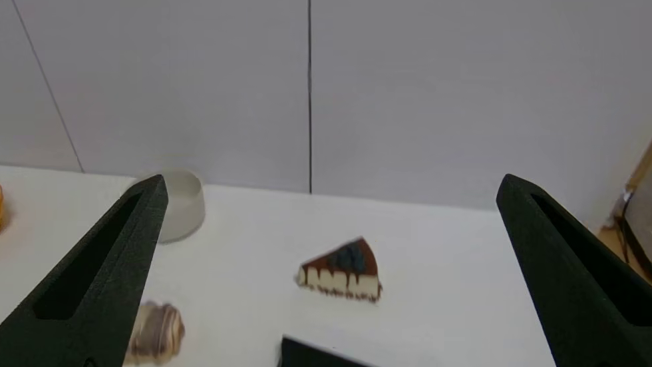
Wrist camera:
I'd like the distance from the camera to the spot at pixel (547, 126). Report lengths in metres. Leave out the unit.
0.580
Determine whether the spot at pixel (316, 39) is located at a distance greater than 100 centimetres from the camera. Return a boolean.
False
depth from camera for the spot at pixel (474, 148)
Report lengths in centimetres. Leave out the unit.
61.3
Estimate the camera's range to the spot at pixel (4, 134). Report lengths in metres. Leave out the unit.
0.699
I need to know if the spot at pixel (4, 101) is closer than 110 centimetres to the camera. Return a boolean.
True
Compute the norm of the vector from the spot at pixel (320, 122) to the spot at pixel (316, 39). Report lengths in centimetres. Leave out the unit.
11.5
